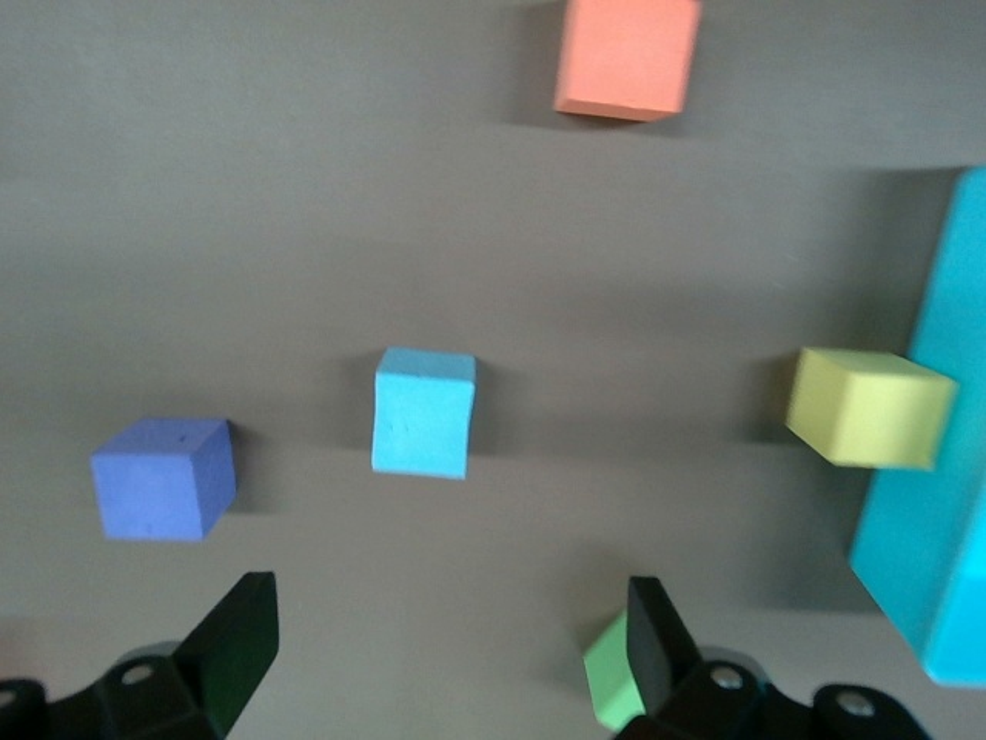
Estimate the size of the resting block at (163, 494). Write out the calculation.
True span ≈ 8.2 cm
Endpoints: (163, 418), (163, 538)
Span in the image = 538 - 418 = 120 px
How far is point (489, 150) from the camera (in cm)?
36.9
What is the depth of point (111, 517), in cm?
37.3
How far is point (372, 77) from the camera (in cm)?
35.5
